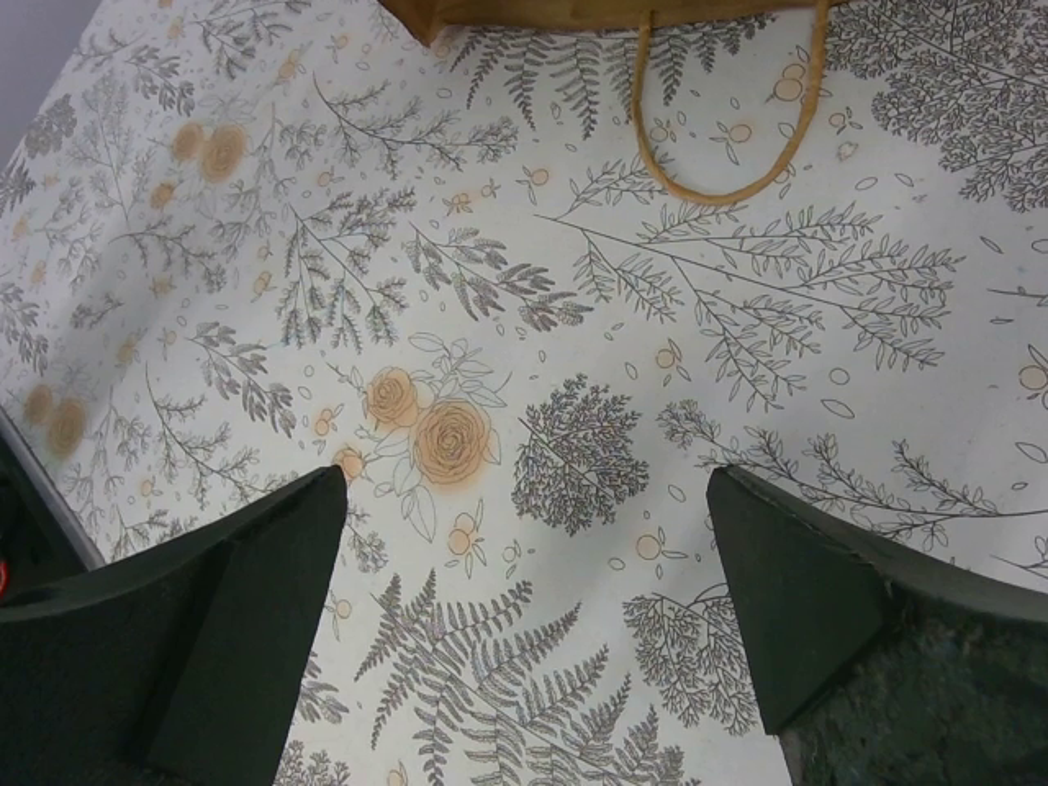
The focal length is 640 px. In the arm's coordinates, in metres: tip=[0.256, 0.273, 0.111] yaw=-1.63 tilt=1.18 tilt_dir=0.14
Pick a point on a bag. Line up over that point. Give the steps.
Bag: pixel (423, 28)
Where the gripper would land: (649, 514)
Gap right in the image ≈ -0.098 m
Gap up in the image ≈ 0.243 m
Image right, in the arm's axes = (cos(yaw), sin(yaw)) = (cos(-1.63), sin(-1.63)) = (-0.059, -0.998)
Image up, in the arm's axes = (-sin(yaw), cos(yaw)) = (0.998, -0.059)
Move = gap right × image right + gap up × image up = -0.098 × (-0.059, -0.998) + 0.243 × (0.998, -0.059) = (0.248, 0.083) m
Target = tip + move = (0.256, 0.273) + (0.248, 0.083) = (0.504, 0.356) m
Distance to move = √(0.248² + 0.083²) = 0.262 m
Lined up before moving (within 0.02 m)? 0.262 ≥ 0.02, so no
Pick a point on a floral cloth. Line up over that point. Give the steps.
Floral cloth: pixel (307, 238)
Where the gripper would land: (649, 514)
Gap right in the image ≈ -0.183 m
Gap up in the image ≈ 0.155 m
Image right, in the arm's axes = (cos(yaw), sin(yaw)) = (cos(-1.63), sin(-1.63)) = (-0.059, -0.998)
Image up, in the arm's axes = (-sin(yaw), cos(yaw)) = (0.998, -0.059)
Move = gap right × image right + gap up × image up = -0.183 × (-0.059, -0.998) + 0.155 × (0.998, -0.059) = (0.165, 0.173) m
Target = tip + move = (0.256, 0.273) + (0.165, 0.173) = (0.421, 0.446) m
Distance to move = √(0.165² + 0.173²) = 0.239 m
Lined up before moving (within 0.02 m)? 0.239 ≥ 0.02, so no
